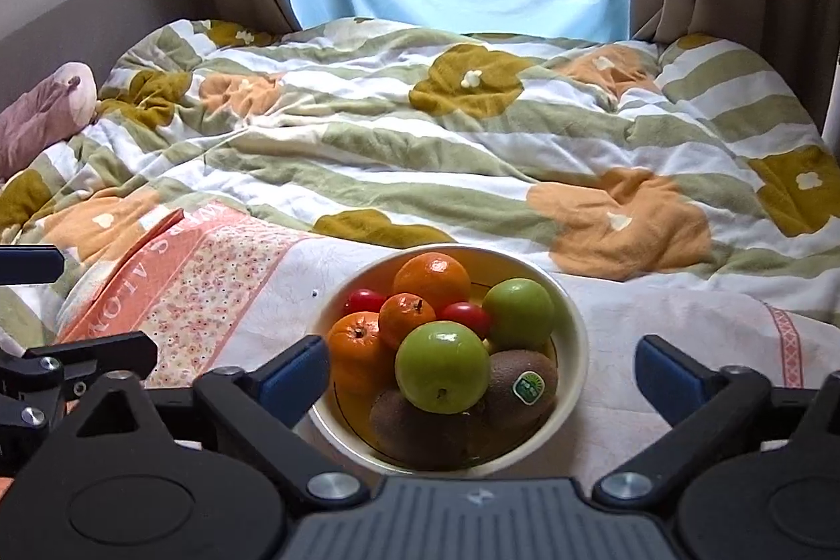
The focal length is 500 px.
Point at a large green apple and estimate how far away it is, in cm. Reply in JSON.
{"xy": [443, 365], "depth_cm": 26.5}
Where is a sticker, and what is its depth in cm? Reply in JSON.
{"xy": [529, 386], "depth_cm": 29.2}
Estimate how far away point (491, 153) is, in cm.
87.1
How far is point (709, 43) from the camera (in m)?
1.018
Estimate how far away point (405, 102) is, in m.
1.023
